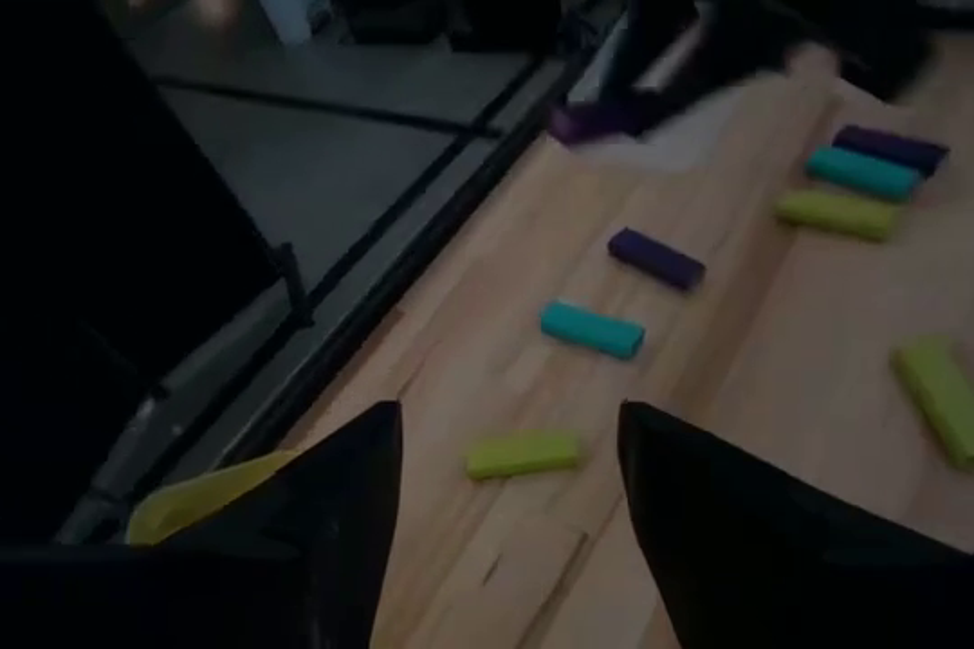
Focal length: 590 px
Query: Getting the dark purple block at [632, 249] to the smooth yellow-green block at [848, 215] means moving it which way on screen, right or left?
[A] right
[B] left
Result: [A] right
Query: Advancing 20 centimeters: do the gripper fingertips stop short of the smooth yellow-green block at [848, 215]?
[A] Yes
[B] No
Result: [A] Yes
Query: Is advancing the gripper 20 centimeters too little to take its fingertips up to the dark purple block at [632, 249]?
[A] Yes
[B] No
Result: [A] Yes
